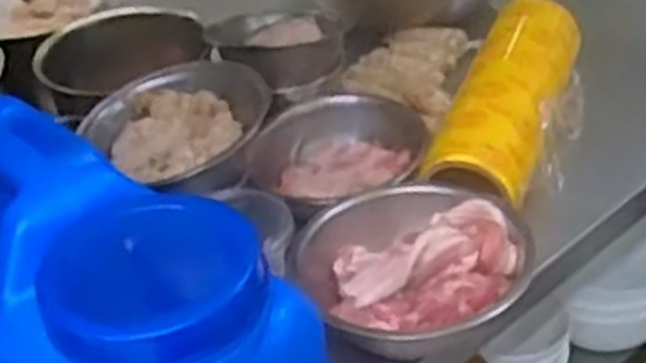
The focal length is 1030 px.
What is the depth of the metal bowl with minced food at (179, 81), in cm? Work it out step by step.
Edge pixels: (78, 126), (262, 126)
True span: about 16.4 cm
Span in the image = 262 - 78 = 184 px
Depth = focal length * true span / span in the image = 1030 * 16.4 / 184 = 91.8 cm
